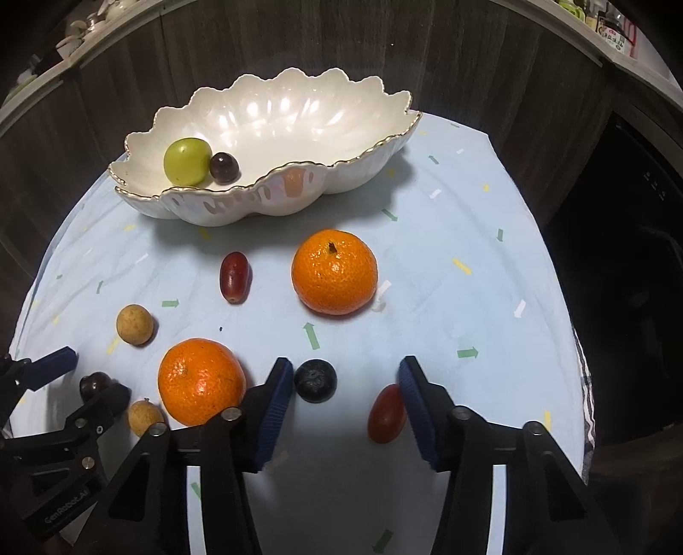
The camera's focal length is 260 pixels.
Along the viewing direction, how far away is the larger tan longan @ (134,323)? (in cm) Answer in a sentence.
From the lens, the larger tan longan @ (134,323) is about 12.1 cm away.
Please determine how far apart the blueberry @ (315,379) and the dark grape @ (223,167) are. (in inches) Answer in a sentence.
The Euclidean distance from the blueberry @ (315,379) to the dark grape @ (223,167) measures 7.4 in.
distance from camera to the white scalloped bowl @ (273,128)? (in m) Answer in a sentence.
Relative to the camera, the white scalloped bowl @ (273,128) sits at a depth of 0.261 m.
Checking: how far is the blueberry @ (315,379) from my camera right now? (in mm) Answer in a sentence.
Seen from the camera, the blueberry @ (315,379) lies at a depth of 120 mm.
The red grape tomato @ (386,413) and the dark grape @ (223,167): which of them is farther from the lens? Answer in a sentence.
Measured from the camera, the farther of the red grape tomato @ (386,413) and the dark grape @ (223,167) is the dark grape.
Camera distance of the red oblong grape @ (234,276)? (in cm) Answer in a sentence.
In this image, the depth of the red oblong grape @ (234,276) is roughly 14.7 cm.
